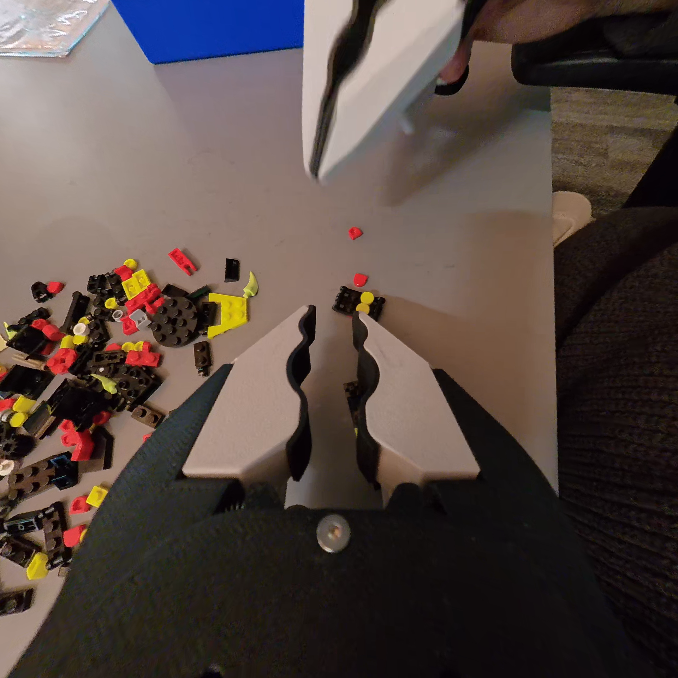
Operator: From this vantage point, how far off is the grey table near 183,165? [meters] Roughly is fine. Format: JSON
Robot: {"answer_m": 0.23}
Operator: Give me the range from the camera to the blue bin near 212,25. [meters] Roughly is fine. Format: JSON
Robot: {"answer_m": 0.26}
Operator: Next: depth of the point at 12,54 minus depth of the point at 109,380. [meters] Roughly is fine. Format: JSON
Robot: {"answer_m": 0.14}
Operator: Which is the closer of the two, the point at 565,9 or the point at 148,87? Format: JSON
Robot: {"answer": "point at 565,9"}
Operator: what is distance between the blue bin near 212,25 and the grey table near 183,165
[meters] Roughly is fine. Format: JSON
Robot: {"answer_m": 0.14}
